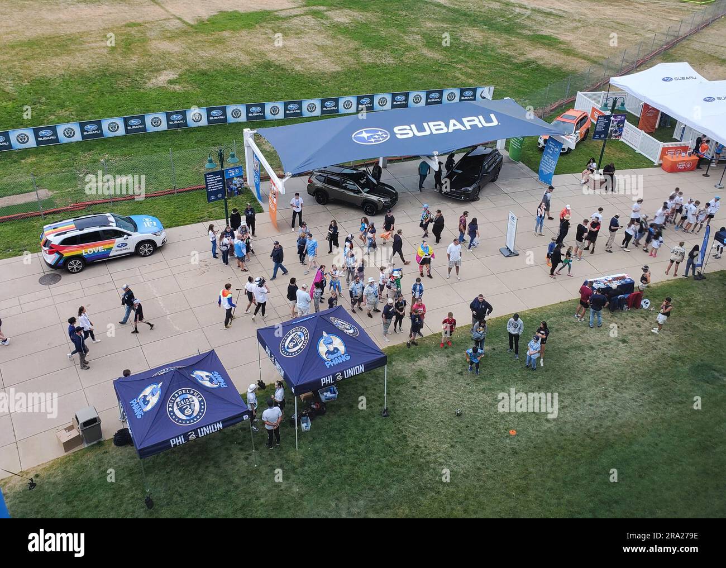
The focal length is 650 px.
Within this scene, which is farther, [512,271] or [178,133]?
[178,133]

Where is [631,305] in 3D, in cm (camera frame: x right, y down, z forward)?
(860, 70, 2080)

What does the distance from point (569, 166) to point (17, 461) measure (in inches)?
1005

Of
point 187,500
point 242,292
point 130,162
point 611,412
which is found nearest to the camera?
point 187,500

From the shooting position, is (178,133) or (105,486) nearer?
(105,486)

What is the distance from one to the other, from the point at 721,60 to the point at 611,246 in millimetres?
29362

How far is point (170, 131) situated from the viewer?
31750mm

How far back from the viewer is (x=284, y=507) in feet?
46.1

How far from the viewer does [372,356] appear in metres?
15.7

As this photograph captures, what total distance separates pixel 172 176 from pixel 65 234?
24.2 ft

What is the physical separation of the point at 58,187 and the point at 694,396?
24375 millimetres

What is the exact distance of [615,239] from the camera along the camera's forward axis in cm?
2492

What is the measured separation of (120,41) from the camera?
41.2 m

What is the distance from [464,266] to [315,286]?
19.6 feet

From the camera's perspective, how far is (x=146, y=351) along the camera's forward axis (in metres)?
18.5

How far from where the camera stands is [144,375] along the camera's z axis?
48.6ft

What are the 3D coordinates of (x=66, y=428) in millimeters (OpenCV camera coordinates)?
(-7132, 3468, 15625)

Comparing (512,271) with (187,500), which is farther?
(512,271)

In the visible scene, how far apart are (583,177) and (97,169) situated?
21289 millimetres

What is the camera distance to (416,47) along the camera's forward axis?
4450 cm

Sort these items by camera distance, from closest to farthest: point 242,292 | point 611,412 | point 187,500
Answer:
point 187,500 → point 611,412 → point 242,292

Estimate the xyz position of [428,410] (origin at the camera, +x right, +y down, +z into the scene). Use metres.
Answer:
(1.69, 3.25, 16.70)

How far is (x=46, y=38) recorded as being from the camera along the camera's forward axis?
4056cm
